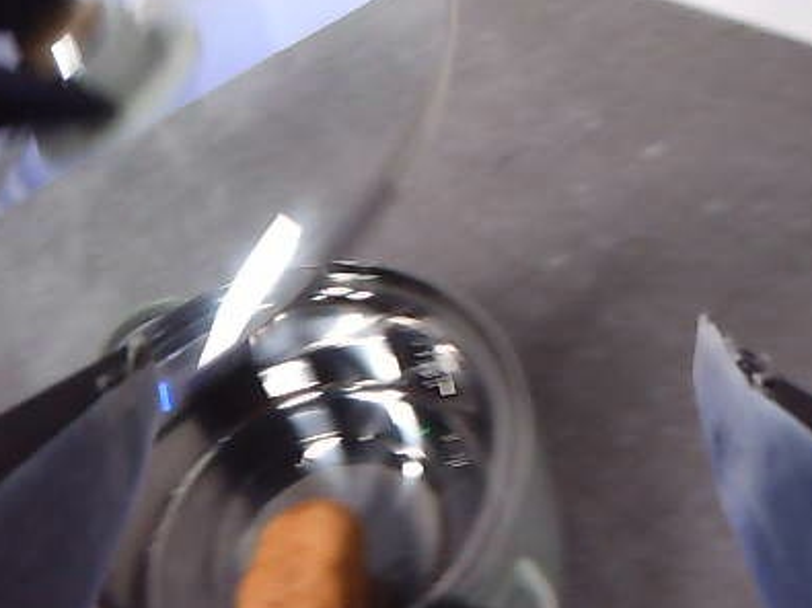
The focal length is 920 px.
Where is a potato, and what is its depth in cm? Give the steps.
Location: (303, 586)
Endpoints: (237, 588), (373, 588)
Apparent span = 373 − 237 = 136 px
Actual span ≈ 6.2 cm
Depth = focal length × actual span / apparent span = 920 × 6.2 / 136 = 41.9 cm
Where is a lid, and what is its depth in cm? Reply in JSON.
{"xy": [212, 169], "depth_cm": 85.3}
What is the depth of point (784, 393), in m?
0.112
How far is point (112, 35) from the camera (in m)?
0.328
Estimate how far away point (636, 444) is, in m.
0.555
